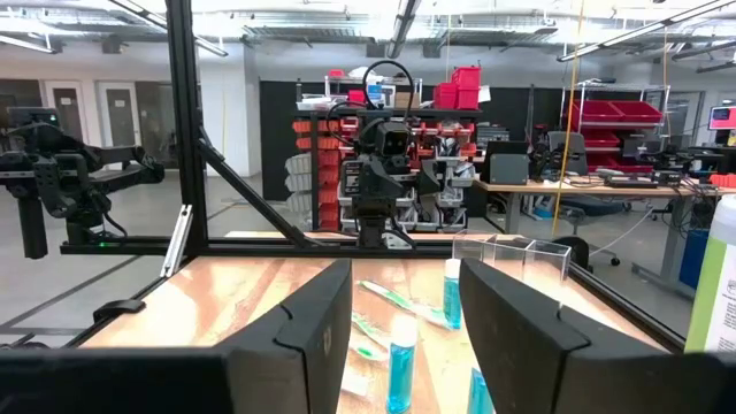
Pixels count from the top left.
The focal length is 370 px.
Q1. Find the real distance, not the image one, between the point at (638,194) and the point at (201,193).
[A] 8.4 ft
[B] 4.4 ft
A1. [A]

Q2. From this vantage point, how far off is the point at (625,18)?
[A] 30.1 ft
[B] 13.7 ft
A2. [B]

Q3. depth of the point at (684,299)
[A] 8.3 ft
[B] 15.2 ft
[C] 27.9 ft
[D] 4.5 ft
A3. [A]

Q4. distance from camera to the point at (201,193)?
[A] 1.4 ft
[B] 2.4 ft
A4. [B]

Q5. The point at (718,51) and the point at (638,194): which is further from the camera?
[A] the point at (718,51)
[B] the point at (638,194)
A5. [A]

